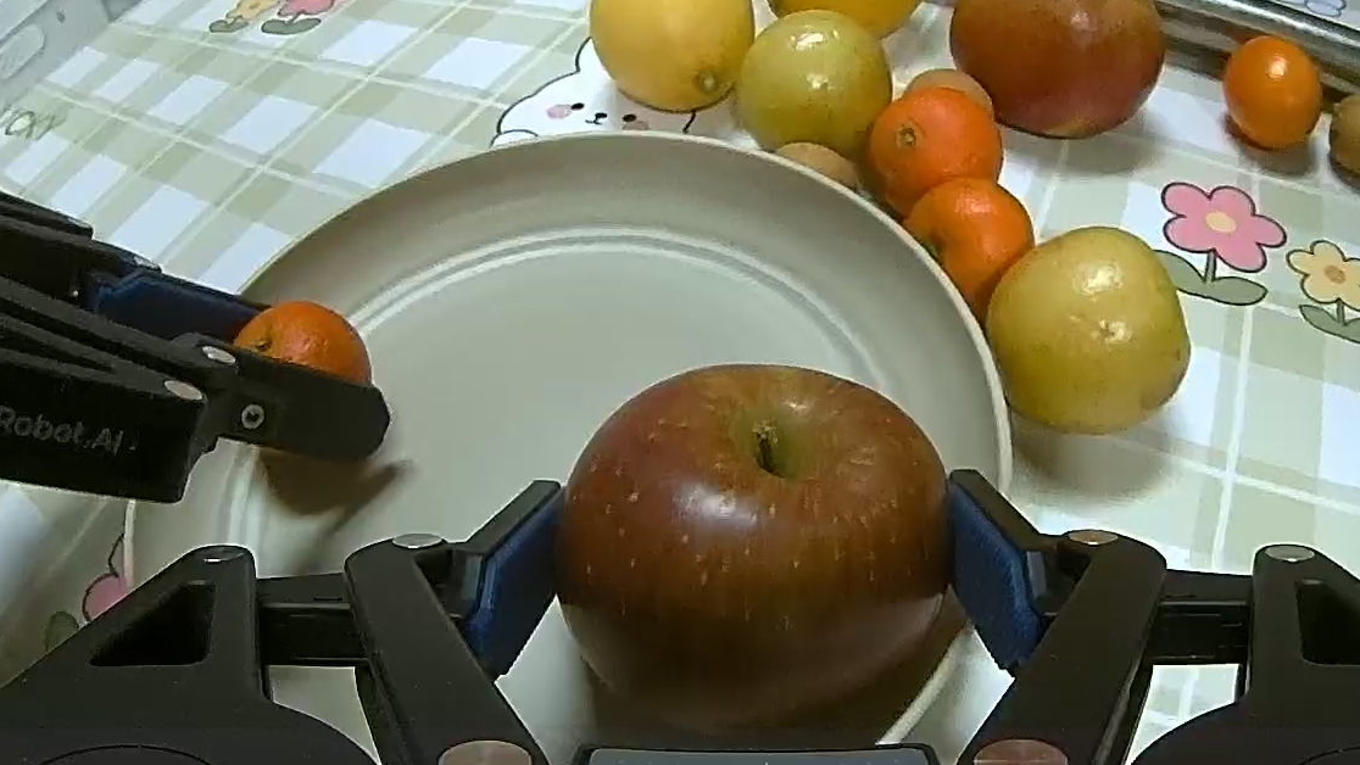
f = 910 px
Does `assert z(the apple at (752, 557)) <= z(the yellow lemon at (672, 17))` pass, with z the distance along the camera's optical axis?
yes
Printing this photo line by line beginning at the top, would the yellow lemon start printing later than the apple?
no
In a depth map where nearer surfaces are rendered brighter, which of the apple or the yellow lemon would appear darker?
the yellow lemon
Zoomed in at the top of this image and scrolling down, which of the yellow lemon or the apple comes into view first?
the yellow lemon
